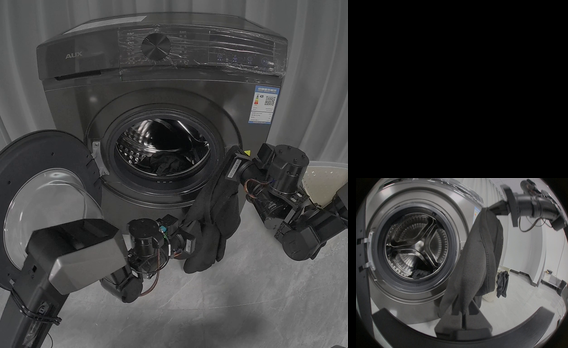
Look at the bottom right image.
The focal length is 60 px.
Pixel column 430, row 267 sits 0.473 m from the camera.
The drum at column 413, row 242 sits 0.328 m from the camera.
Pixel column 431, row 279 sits 0.255 m from the camera.
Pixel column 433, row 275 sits 0.272 m from the camera.
